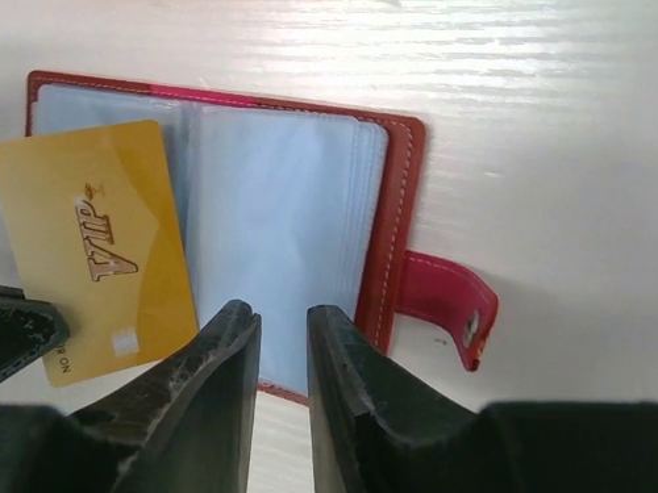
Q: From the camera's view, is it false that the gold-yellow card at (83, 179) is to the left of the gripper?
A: no
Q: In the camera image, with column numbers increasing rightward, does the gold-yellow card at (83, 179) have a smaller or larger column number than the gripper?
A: smaller
